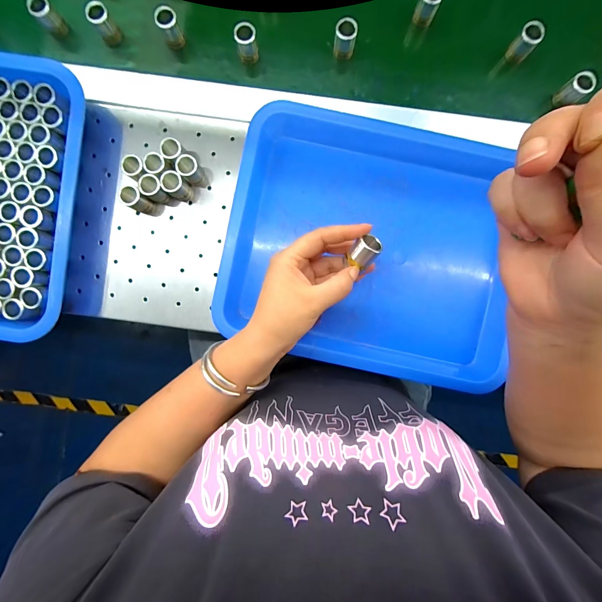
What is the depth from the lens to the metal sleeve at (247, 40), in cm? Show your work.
Edges: (243, 21), (248, 64)
True size parallel to the image plane ~ 4.9 cm
Size in pixels = sqrt((248 - 243)**2 + (64 - 21)**2) = 43 px
Focal length ~ 300 px
Depth = focal length * true size / size in pixels = 300 * 4.9 / 43 = 34.2 cm
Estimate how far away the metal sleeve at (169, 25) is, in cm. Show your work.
Edges: (160, 5), (177, 51)
True size parallel to the image plane ~ 5.4 cm
Size in pixels = sqrt((177 - 160)**2 + (51 - 5)**2) = 49 px
Depth = focal length * true size / size in pixels = 300 * 5.4 / 49 = 33.1 cm
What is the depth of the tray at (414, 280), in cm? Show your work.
Edges: (225, 238), (506, 298)
True size parallel to the image plane ~ 31.3 cm
Size in pixels = sqrt((506 - 225)**2 + (298 - 238)**2) = 287 px
Depth = focal length * true size / size in pixels = 300 * 31.3 / 287 = 32.7 cm
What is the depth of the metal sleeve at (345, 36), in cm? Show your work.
Edges: (348, 16), (343, 60)
True size parallel to the image plane ~ 5.0 cm
Size in pixels = sqrt((348 - 343)**2 + (60 - 16)**2) = 44 px
Depth = focal length * true size / size in pixels = 300 * 5.0 / 44 = 34.1 cm
